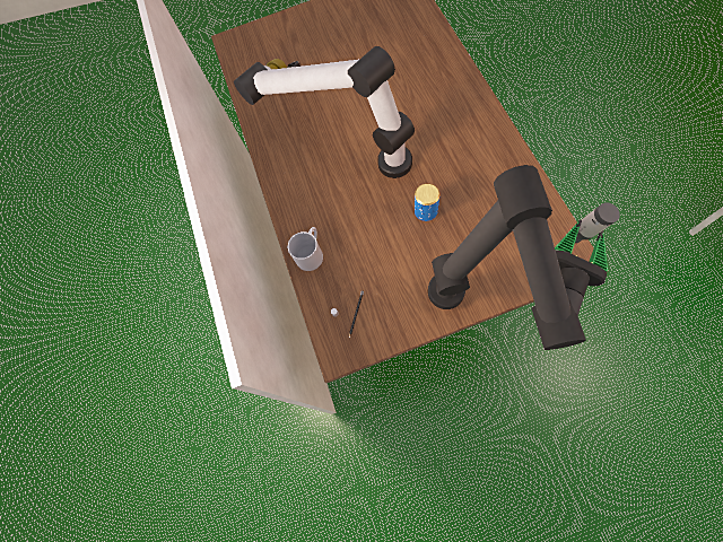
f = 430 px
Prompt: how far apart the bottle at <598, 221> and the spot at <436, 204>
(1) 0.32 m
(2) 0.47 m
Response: (2) 0.47 m

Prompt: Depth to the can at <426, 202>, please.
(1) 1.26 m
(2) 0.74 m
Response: (1) 1.26 m

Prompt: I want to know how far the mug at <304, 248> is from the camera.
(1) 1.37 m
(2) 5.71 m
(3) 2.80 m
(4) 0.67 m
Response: (1) 1.37 m

